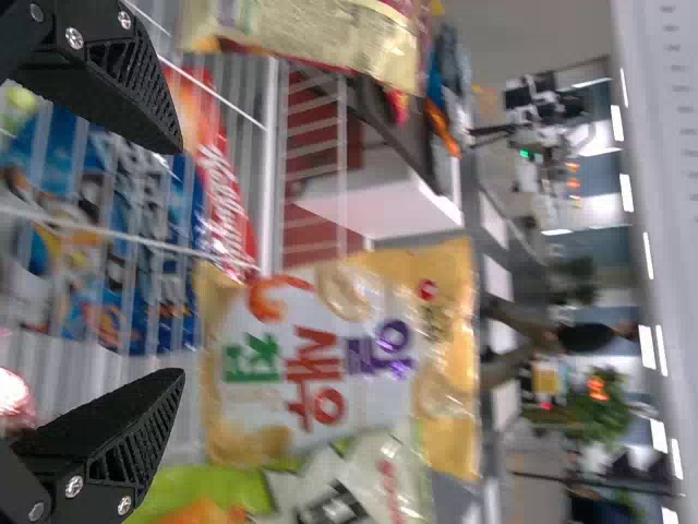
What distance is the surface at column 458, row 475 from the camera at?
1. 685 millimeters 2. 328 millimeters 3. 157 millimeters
2
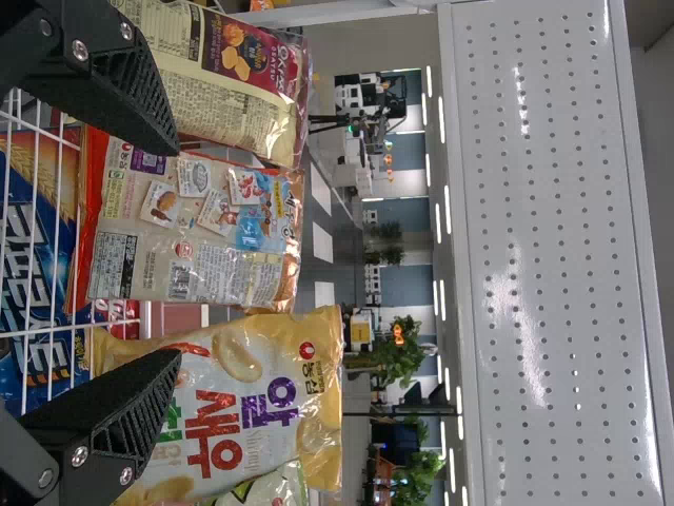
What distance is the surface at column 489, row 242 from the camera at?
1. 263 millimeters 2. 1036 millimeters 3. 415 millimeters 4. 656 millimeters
3
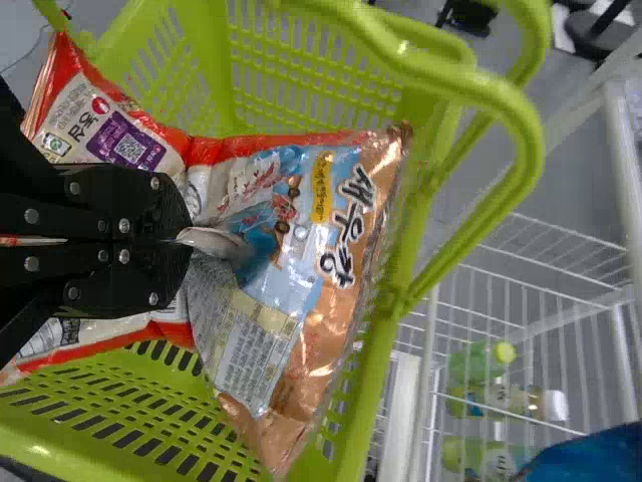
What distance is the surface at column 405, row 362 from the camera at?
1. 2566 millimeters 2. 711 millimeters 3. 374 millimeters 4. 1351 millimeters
2
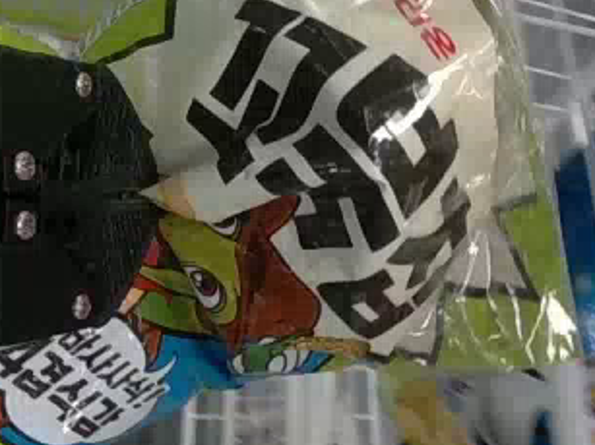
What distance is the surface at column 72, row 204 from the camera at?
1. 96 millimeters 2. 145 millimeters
2
